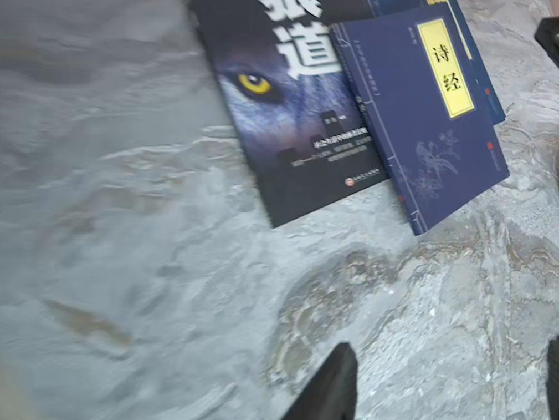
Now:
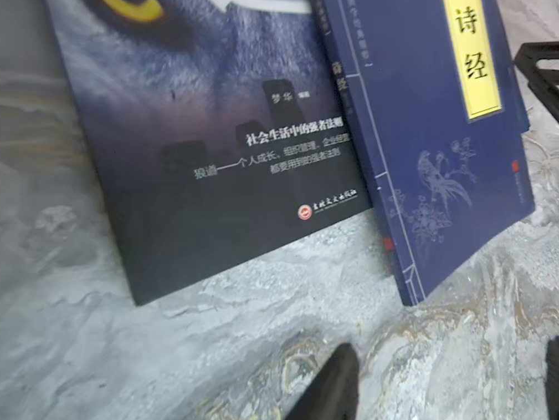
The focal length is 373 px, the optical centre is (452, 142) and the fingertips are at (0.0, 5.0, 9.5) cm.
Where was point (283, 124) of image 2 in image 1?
[332, 134]
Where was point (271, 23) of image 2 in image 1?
[320, 80]
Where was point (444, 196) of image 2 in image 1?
[437, 169]
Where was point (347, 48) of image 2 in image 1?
[363, 87]
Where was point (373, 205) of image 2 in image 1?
[390, 177]
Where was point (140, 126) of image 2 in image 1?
[267, 143]
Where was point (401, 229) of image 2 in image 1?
[407, 189]
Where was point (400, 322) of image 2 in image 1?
[417, 250]
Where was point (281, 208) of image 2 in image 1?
[337, 180]
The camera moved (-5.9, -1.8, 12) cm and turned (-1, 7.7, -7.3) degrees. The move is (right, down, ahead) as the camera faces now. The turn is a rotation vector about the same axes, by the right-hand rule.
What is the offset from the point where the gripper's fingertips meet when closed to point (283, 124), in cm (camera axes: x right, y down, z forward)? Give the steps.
Match in image 1: (332, 134)
Lens distortion: small, but non-square pixels can throw off triangulation
Depth ≈ 16.9 cm
Right of the camera = (x - centre x) * depth / focal length = (283 - 452) * 16.9 / 373 = -7.7 cm
Down from the camera = (y - centre y) * depth / focal length = (124 - 142) * 16.9 / 373 = -0.8 cm
From the fingertips = (right, down, depth) - fingertips = (-7.7, -0.8, 16.9) - (0.0, 5.0, 9.5) = (-7.7, -5.8, 7.4) cm
Would the fingertips close on that exact spot? no
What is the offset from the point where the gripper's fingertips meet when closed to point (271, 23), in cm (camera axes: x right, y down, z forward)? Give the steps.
Match in image 1: (320, 80)
Lens distortion: small
Corrected for the turn = (320, 80) rotated by (1, -7.7, 7.3) degrees = (270, 49)
Shift in y = 49 - 23 = 26 px
Pixels from centre = 49 - 142 = -93 px
Depth = (focal length * move down - pixels from centre * move ahead) / shift = (373 * (-1.8) - (-93) * 12) / 26 = (-671.4 - (-1116)) / 26 = 444.6 / 26 = 17.1 cm
Right of the camera ≈ -8.3 cm
Down from the camera ≈ -5.1 cm
From the fingertips = (right, down, depth) - fingertips = (-8.3, -5.1, 17.1) - (0.0, 5.0, 9.5) = (-8.3, -10.1, 7.6) cm
Would the fingertips close on that exact spot? no
